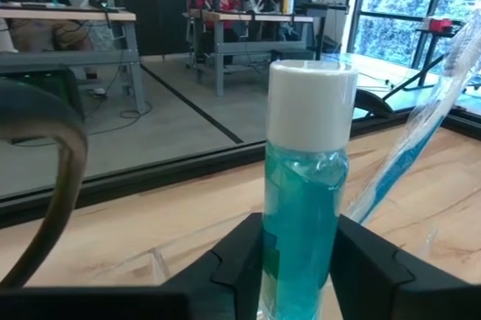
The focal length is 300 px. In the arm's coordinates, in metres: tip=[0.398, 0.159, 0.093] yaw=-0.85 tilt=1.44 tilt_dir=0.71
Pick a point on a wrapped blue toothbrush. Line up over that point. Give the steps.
Wrapped blue toothbrush: pixel (414, 146)
Spot straight below the gripper: below the image
Gap right in the image ≈ 0.059 m
Gap up in the image ≈ 0.044 m
Image right, in the arm's axes = (cos(yaw), sin(yaw)) = (cos(-0.85), sin(-0.85)) = (0.660, -0.751)
Image up, in the arm's axes = (-sin(yaw), cos(yaw)) = (0.751, 0.660)
Move = gap right · image right + gap up · image up = 0.059 · (0.660, -0.751) + 0.044 · (0.751, 0.660) = (0.072, -0.015) m
Goal = tip + move = (0.398, 0.159) + (0.072, -0.015) = (0.470, 0.144) m
Distance to move = √(0.072² + (-0.015)²) = 0.074 m
Lined up to begin with (within 0.02 m)? 0.074 ≥ 0.02, so no
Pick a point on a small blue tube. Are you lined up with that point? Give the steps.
Small blue tube: pixel (306, 228)
Spot straight below the gripper: below the image
Gap right in the image ≈ -0.001 m
Gap up in the image ≈ -0.023 m (measured parallel to the ground, though from here the point appears above the landing spot)
Image right, in the arm's axes = (cos(yaw), sin(yaw)) = (cos(-0.85), sin(-0.85)) = (0.660, -0.751)
Image up, in the arm's axes = (-sin(yaw), cos(yaw)) = (0.751, 0.660)
Move = gap right · image right + gap up · image up = -0.001 · (0.660, -0.751) + (-0.023) · (0.751, 0.660) = (-0.018, -0.014) m
Goal = tip + move = (0.398, 0.159) + (-0.018, -0.014) = (0.380, 0.145) m
Distance to move = √((-0.018)² + (-0.014)²) = 0.023 m
Lined up (within 0.02 m)? 0.023 ≥ 0.02, so no
